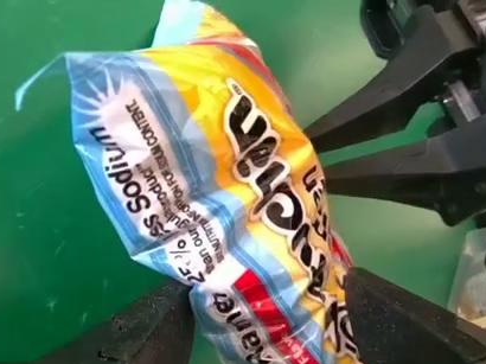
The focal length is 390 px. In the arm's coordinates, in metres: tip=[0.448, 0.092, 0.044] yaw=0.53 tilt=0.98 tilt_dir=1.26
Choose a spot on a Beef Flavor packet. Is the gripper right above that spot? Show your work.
Beef Flavor packet: pixel (247, 237)
Spot straight below the gripper: (273, 284)
Gap right in the picture ~ -0.013 m
Gap up in the picture ~ 0.012 m
Picture right, in the arm's axes = (cos(yaw), sin(yaw)) = (cos(0.53), sin(0.53)) = (0.863, 0.506)
Picture up, in the arm's axes = (-sin(yaw), cos(yaw)) = (-0.506, 0.863)
Move = gap right * picture right + gap up * picture up = -0.013 * (0.863, 0.506) + 0.012 * (-0.506, 0.863) = (-0.017, 0.004) m
New position = tip + move = (0.448, 0.092) + (-0.017, 0.004) = (0.431, 0.096) m
Distance to move = sqrt((-0.017)**2 + 0.004**2) = 0.017 m
Lined up (within 0.02 m)? 0.017 < 0.02, so yes
